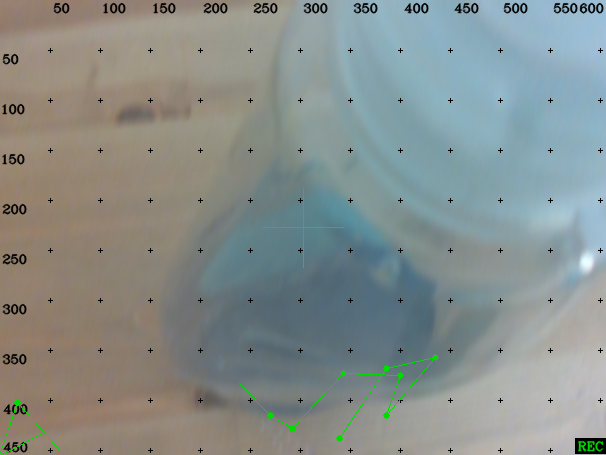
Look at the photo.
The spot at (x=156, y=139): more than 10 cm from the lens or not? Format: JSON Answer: {"estimate": true}
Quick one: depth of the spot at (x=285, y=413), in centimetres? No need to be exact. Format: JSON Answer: {"estimate_cm": 26}
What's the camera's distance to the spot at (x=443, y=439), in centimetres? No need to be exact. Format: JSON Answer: {"estimate_cm": 26}
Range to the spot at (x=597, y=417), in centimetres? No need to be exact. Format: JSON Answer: {"estimate_cm": 26}
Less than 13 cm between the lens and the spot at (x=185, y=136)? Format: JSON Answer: {"estimate": false}
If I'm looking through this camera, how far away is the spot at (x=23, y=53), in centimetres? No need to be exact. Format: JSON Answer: {"estimate_cm": 30}
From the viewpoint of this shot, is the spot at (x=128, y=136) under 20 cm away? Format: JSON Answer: {"estimate": false}
